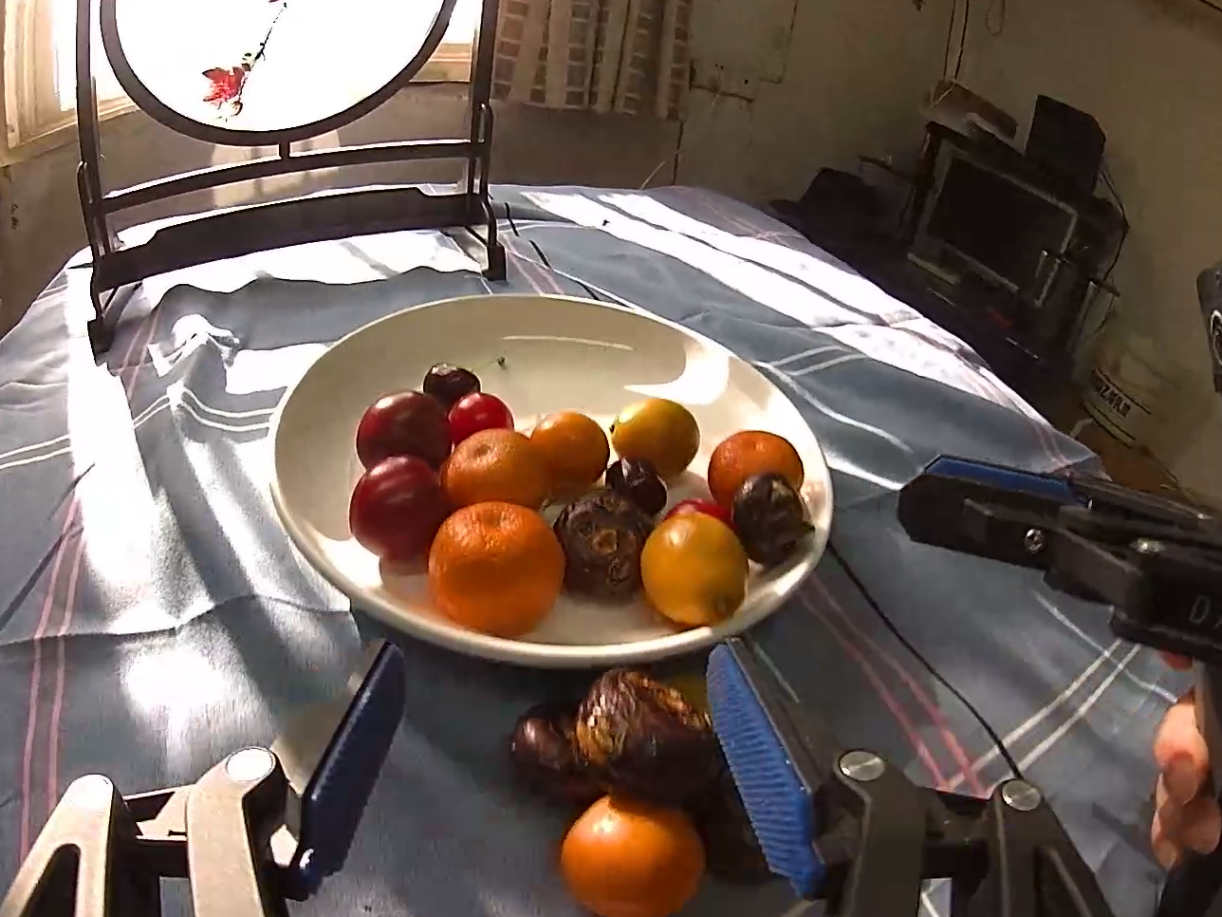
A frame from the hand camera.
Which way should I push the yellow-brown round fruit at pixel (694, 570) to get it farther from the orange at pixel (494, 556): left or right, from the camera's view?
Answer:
right
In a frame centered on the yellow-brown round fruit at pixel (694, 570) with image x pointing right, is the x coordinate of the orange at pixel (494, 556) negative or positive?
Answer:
negative
